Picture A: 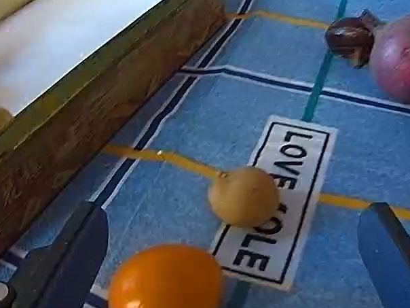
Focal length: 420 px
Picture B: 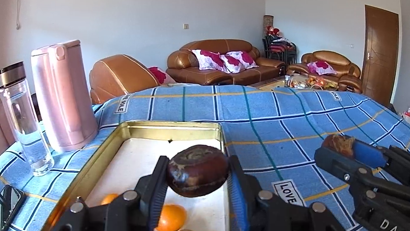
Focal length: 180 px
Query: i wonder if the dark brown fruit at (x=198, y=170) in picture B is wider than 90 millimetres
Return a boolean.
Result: false
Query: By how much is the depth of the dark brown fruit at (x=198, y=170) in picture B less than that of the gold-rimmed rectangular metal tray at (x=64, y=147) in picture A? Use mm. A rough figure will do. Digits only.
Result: 94
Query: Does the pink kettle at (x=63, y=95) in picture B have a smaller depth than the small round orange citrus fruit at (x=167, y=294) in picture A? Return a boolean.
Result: false
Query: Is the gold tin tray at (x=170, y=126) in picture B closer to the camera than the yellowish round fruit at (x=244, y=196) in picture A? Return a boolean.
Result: false
